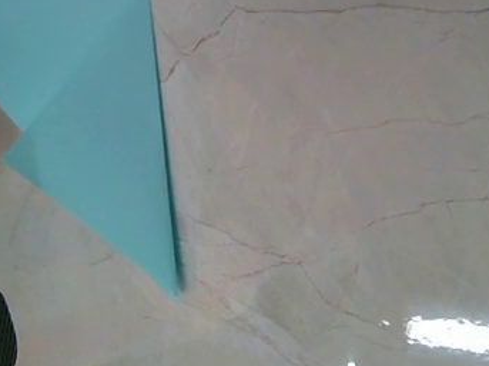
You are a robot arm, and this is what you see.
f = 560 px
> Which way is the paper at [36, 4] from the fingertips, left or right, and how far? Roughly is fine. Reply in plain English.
107 millimeters left, more or less.
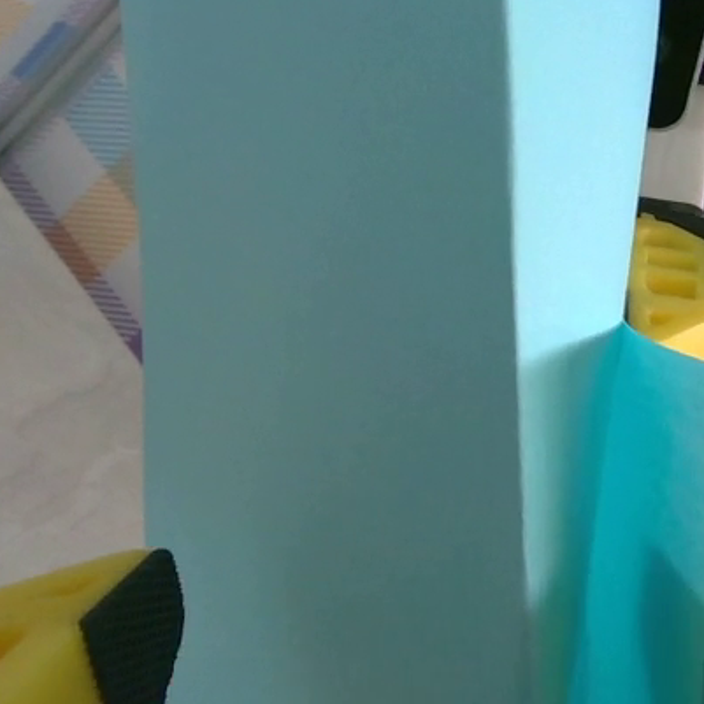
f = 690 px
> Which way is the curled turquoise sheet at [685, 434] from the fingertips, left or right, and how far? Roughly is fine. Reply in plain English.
32 millimeters right, more or less.
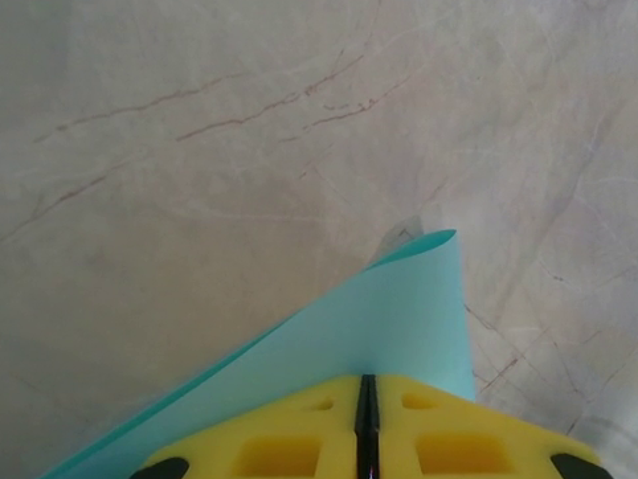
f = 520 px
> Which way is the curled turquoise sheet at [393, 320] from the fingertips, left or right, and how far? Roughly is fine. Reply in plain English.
5 millimeters right, more or less.
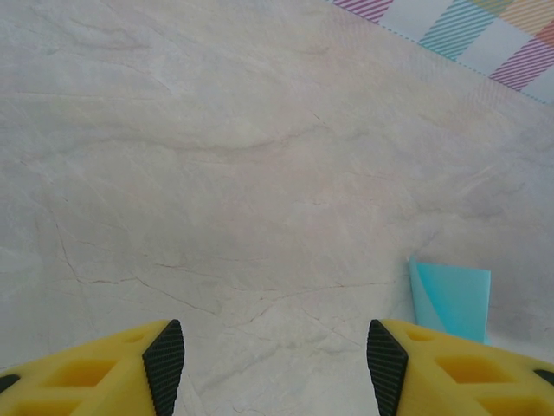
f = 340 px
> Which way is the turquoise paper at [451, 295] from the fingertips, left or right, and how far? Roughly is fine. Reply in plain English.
150 millimeters right, more or less.
